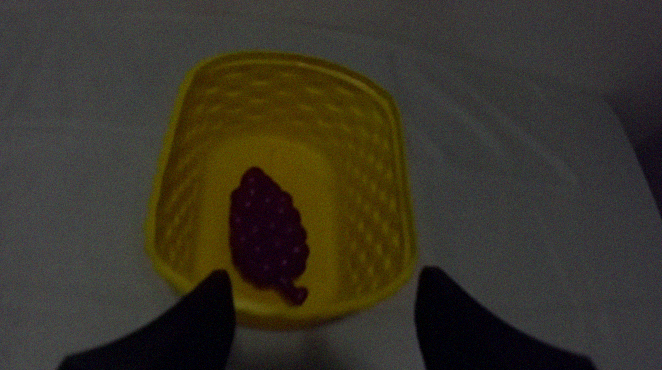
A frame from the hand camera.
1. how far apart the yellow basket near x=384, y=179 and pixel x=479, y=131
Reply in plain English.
I get 22 cm.
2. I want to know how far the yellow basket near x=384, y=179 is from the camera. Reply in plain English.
I'd estimate 34 cm.
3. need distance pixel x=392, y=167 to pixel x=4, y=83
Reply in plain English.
About 44 cm, straight-line.
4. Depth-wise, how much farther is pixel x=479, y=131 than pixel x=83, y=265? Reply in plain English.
By about 19 cm.
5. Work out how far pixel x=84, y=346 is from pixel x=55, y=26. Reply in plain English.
My estimate is 39 cm.
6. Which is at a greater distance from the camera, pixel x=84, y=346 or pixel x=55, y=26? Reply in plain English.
Pixel x=55, y=26 is more distant.
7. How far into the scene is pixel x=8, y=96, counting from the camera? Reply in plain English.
Maybe 36 cm.
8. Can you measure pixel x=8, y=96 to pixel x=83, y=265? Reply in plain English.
Straight line: 23 cm.
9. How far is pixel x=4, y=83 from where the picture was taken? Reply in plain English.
Maybe 37 cm.
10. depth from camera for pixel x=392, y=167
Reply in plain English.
Close to 33 cm.
